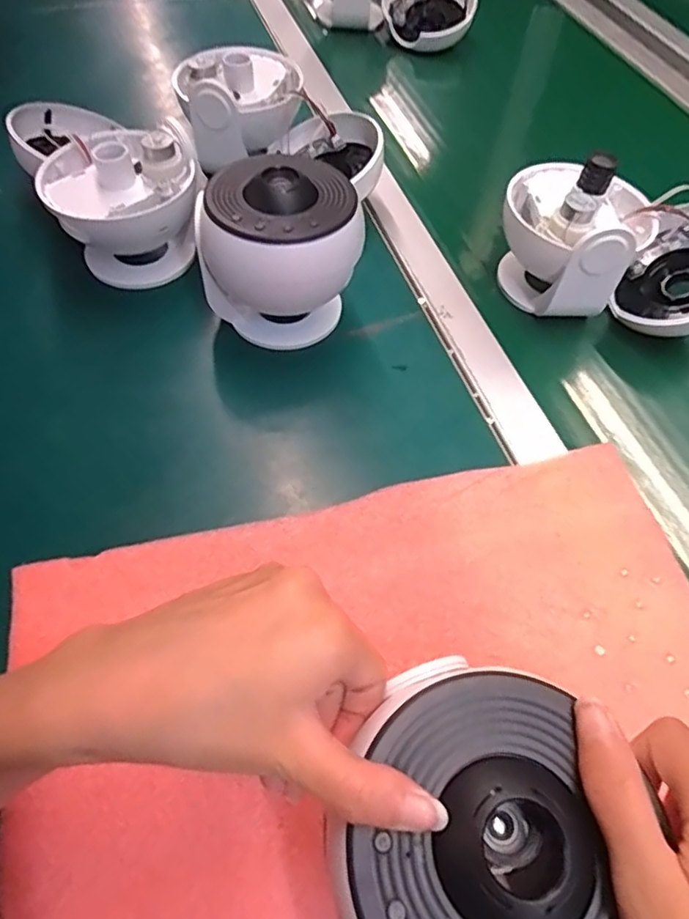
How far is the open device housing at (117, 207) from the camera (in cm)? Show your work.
Edge pixels: (18, 160), (198, 160)
True span ≈ 14.9 cm
Span in the image = 198 - 18 = 180 px
Focal length ≈ 580 px
Depth = focal length × true span / span in the image = 580 × 14.9 / 180 = 48.0 cm
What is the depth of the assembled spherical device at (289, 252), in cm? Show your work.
Edge pixels: (279, 154), (279, 350)
True span ≈ 14.9 cm
Span in the image = 350 - 154 = 196 px
Depth = focal length × true span / span in the image = 580 × 14.9 / 196 = 44.1 cm
